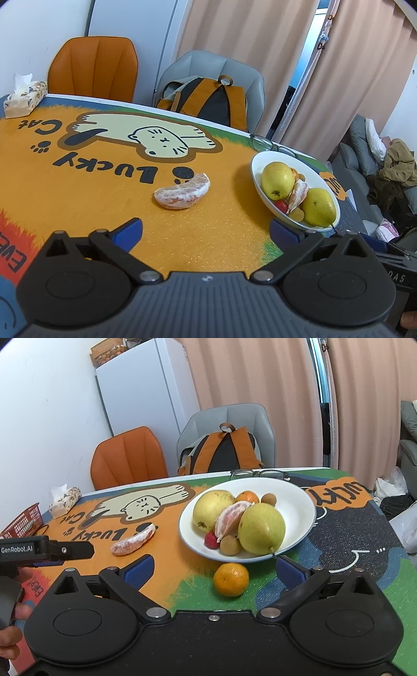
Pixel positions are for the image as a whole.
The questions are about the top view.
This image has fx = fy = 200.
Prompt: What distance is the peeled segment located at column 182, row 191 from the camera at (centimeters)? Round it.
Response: It's roughly 26 centimetres from the lens.

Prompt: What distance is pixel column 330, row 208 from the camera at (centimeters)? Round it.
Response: It's roughly 27 centimetres from the lens.

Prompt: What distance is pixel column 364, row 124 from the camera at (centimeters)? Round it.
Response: It's roughly 159 centimetres from the lens.

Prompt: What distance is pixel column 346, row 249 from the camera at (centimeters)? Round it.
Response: It's roughly 7 centimetres from the lens.

